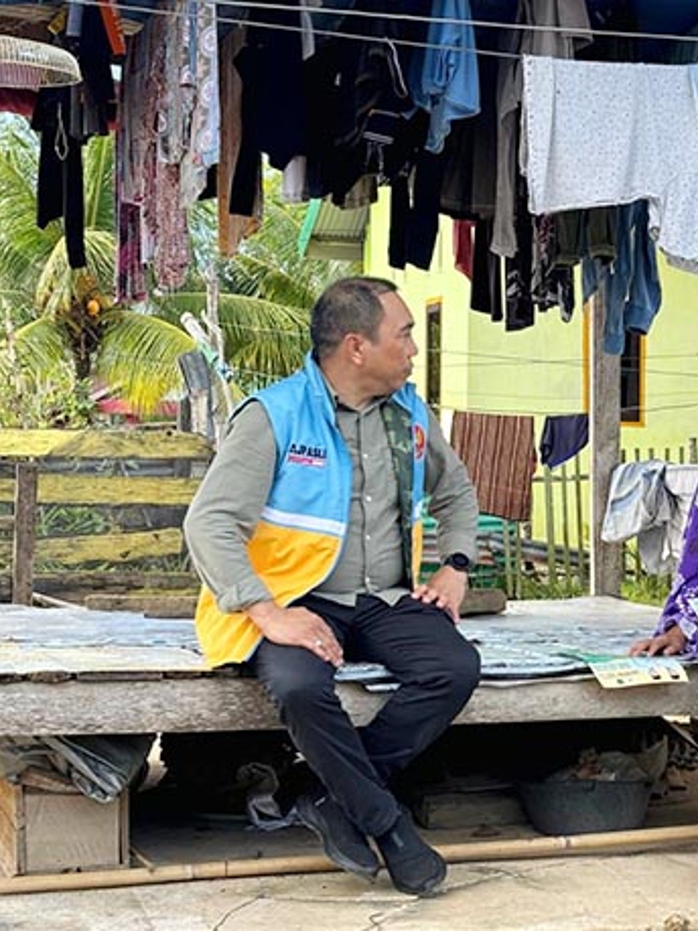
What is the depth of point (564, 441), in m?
9.617
